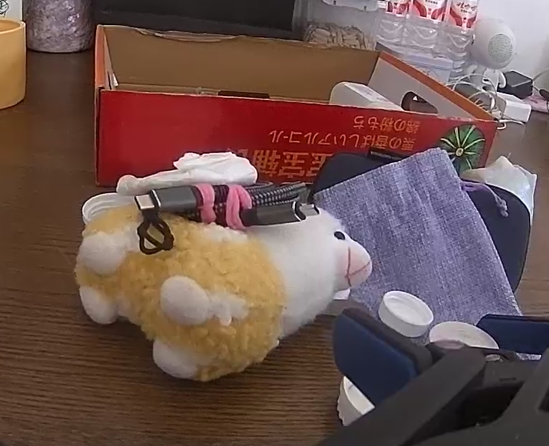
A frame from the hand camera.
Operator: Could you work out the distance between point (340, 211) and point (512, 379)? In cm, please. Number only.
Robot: 21.8
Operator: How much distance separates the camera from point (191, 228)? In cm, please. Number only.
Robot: 23.0
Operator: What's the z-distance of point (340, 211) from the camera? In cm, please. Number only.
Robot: 30.8
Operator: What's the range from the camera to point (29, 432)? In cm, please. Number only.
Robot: 18.3
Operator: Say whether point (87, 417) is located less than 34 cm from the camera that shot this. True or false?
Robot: True
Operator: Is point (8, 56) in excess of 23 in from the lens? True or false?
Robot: False
